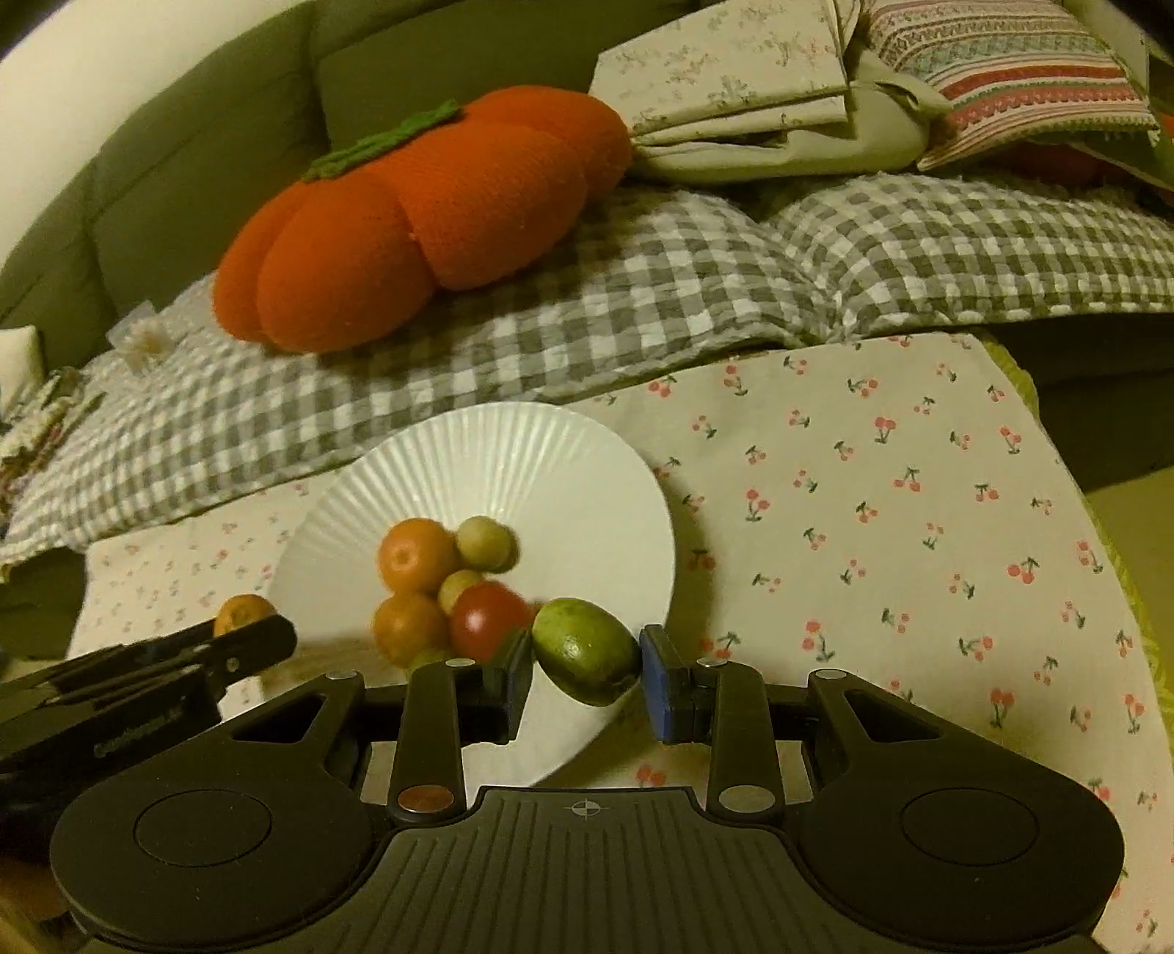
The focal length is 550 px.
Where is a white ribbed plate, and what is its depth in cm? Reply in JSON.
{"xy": [585, 508], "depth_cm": 26.2}
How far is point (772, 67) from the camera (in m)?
0.342
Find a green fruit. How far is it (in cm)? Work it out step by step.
Pixel: (588, 654)
Opposite edges: (552, 681), (615, 618)
Size in the image = sqrt((615 - 552)^2 + (681 - 618)^2) = 89 px
Physical size ≈ 2.3 cm
Depth = focal length * physical size / size in the image = 550 * 2.3 / 89 = 14.2 cm
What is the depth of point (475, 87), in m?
0.588
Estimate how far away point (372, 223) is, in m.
0.290
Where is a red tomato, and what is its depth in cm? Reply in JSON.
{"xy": [486, 610], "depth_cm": 22.1}
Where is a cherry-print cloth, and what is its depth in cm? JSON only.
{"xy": [874, 508], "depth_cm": 24.7}
